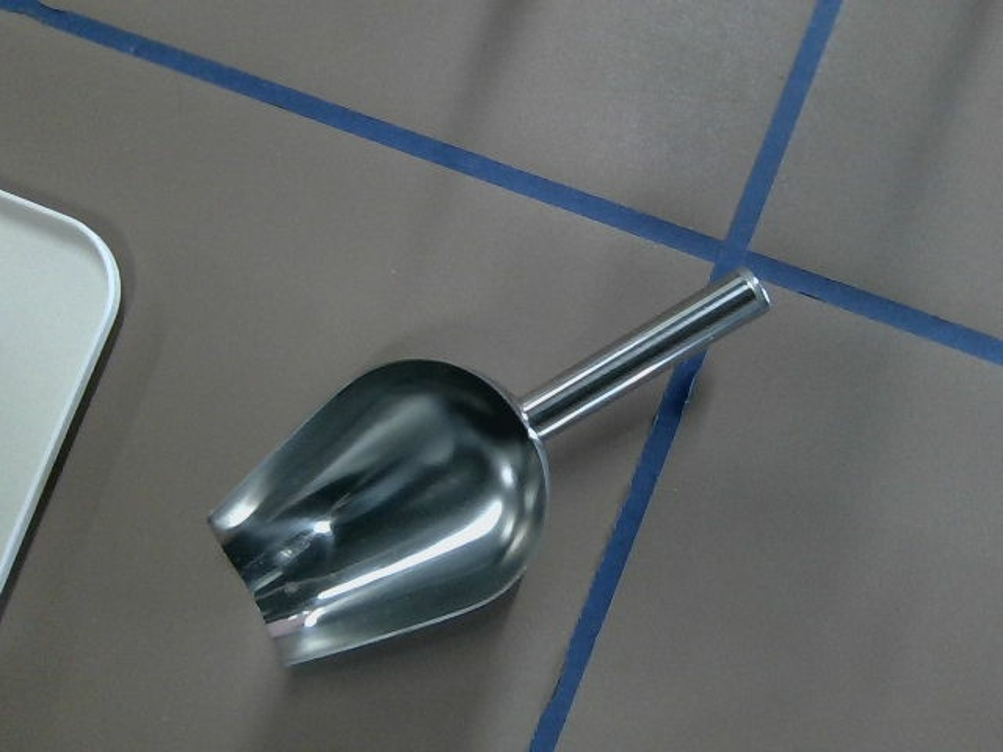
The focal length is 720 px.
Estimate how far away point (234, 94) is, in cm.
32.9
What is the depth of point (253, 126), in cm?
32.7
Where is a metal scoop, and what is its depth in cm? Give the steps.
Pixel: (395, 516)
Edges: (248, 585), (767, 300)
Span in pixels = sqrt((767 - 248)^2 + (585 - 300)^2) = 592 px
Real span: about 23.9 cm
Distance from the camera = focal length * real span / span in pixels = 720 * 23.9 / 592 = 29.1 cm
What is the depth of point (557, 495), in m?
0.308
